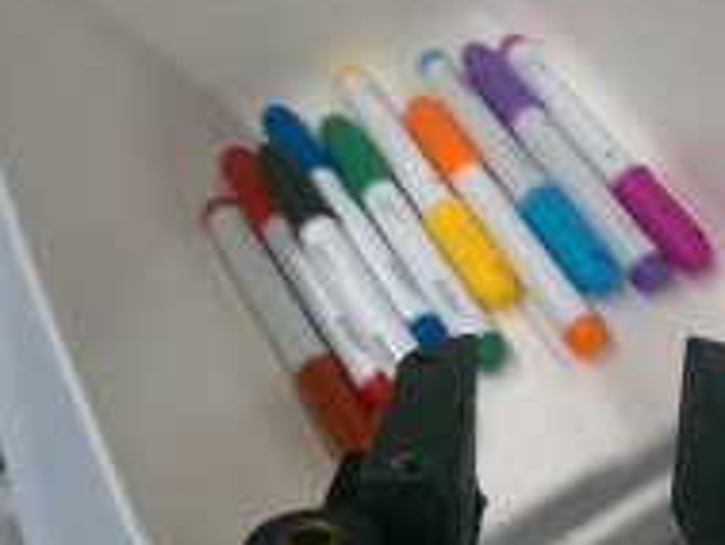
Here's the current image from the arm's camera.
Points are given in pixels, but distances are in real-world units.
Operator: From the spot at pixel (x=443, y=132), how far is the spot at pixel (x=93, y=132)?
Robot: 12.6 cm
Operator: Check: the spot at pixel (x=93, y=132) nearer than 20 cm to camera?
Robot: no
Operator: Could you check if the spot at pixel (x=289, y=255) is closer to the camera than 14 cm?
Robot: no
